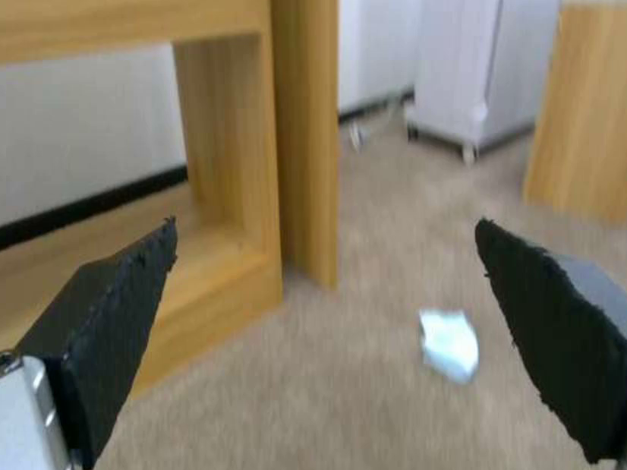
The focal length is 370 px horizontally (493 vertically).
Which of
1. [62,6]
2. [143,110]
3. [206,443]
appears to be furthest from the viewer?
[143,110]

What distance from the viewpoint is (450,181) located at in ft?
4.06

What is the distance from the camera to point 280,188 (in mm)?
828

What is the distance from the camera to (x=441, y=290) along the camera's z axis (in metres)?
0.81

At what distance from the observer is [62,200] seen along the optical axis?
101.7 cm

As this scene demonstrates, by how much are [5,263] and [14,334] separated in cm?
21.7

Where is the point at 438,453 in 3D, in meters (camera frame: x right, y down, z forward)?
(0.182, 0.240, 0.542)

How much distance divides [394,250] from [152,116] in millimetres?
779

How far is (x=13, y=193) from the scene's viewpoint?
3.076 feet

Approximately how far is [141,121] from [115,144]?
0.298 ft

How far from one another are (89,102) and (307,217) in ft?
2.27

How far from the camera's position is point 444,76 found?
4.328ft

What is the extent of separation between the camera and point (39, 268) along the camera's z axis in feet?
2.31

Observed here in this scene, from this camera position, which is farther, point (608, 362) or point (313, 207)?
point (313, 207)

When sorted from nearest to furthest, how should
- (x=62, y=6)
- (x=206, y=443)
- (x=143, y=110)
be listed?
(x=62, y=6) → (x=206, y=443) → (x=143, y=110)

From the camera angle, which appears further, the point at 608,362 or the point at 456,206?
the point at 456,206

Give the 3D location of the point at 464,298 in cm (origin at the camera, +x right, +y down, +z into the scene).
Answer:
(32.2, 10.1, 79.5)

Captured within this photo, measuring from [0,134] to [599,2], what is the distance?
1474 millimetres

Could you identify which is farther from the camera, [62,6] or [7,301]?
[7,301]

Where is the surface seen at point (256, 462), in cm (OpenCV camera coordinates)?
(-8.5, 25.2, 54.0)

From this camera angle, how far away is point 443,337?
2.224ft

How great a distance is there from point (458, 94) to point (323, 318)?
88.3cm

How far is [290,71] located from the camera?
2.303ft
